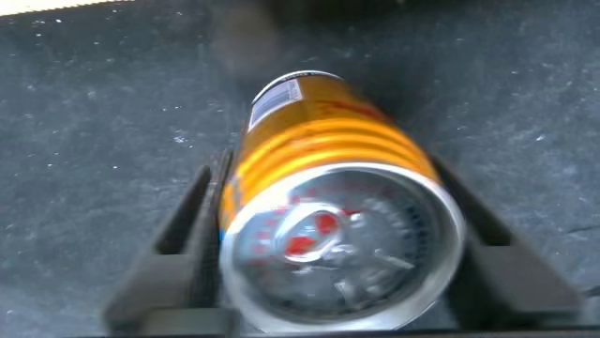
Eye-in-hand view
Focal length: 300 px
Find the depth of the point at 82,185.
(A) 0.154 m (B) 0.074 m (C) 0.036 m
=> (A)
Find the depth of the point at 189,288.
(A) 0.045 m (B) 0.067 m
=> (B)
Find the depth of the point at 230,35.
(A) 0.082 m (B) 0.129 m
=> (B)
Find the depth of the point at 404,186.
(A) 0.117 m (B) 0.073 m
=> (B)
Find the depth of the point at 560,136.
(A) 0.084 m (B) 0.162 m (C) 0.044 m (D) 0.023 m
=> (B)
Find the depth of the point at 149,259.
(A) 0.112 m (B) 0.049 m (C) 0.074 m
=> (C)
